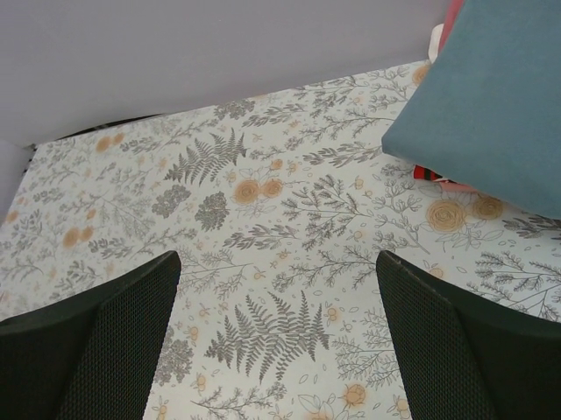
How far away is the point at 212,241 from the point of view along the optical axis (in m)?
0.484

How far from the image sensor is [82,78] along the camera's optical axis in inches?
24.39

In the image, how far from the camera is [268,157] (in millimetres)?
506

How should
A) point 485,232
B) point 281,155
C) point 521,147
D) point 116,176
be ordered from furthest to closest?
point 116,176
point 281,155
point 485,232
point 521,147

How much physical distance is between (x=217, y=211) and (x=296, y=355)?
0.759ft

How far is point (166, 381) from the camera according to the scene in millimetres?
425

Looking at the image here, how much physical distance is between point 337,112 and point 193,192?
0.815 feet

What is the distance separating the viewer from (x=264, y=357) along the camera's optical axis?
38.8 centimetres

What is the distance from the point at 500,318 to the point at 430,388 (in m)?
0.033

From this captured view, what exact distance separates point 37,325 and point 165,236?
0.472 m

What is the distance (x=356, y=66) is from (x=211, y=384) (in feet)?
1.550

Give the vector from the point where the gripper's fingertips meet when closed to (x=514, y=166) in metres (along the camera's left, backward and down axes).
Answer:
(-0.200, -0.140, -0.059)

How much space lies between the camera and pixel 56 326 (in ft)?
0.232

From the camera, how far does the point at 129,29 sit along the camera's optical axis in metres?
0.510

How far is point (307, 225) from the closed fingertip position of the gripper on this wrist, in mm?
288

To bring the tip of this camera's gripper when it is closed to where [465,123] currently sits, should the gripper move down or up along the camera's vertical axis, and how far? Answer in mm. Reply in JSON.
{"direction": "up", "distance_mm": 102}

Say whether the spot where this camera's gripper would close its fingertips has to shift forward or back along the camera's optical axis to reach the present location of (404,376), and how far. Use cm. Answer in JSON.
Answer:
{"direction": "back", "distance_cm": 3.3}

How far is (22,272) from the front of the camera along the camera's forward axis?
63.3 centimetres

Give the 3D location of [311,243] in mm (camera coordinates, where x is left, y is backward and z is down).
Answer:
(-38, -422, 37)

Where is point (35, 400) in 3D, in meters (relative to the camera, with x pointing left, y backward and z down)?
(0.047, -0.065, 0.036)

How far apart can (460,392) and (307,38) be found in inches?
19.62

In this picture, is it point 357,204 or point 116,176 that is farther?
point 116,176

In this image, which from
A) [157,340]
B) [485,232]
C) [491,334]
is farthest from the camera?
[485,232]

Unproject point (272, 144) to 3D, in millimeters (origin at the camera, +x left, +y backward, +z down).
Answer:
(13, -513, -103)

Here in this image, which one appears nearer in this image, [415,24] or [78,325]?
[78,325]

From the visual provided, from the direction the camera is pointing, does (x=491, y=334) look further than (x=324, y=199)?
No

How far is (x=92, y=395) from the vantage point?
8.1 cm
